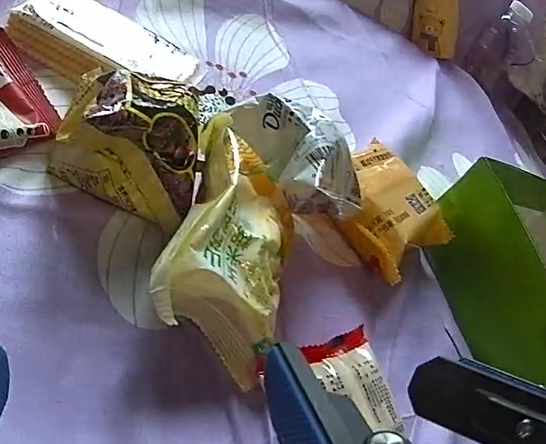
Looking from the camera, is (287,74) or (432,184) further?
(432,184)

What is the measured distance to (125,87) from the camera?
0.159 meters

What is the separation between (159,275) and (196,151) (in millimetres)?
62

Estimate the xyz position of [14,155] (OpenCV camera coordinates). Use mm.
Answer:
(-104, -28, 172)

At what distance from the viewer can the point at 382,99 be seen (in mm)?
408

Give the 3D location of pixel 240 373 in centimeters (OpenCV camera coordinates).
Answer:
(-1.1, 5.9, 17.9)

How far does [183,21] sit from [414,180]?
18.6 centimetres

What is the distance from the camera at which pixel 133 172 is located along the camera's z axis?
176mm

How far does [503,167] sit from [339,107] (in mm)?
130

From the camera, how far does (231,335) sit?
0.569 feet

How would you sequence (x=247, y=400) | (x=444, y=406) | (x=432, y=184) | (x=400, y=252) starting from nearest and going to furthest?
(x=444, y=406) → (x=247, y=400) → (x=400, y=252) → (x=432, y=184)

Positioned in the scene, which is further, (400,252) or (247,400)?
(400,252)

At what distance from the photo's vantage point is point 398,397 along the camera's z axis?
22.2 cm

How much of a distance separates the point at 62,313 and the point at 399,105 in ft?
1.158

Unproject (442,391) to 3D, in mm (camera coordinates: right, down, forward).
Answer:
(53, 49, 131)

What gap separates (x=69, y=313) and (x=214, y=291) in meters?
0.052

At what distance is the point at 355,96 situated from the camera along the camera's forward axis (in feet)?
1.250

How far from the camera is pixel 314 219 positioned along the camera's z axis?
25.9 cm

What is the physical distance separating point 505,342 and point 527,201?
0.552 feet

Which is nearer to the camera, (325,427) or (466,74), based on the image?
(325,427)

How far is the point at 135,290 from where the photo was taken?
0.174 m

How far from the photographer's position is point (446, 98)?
52.7 cm

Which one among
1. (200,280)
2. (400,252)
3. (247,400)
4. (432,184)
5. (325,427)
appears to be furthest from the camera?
(432,184)
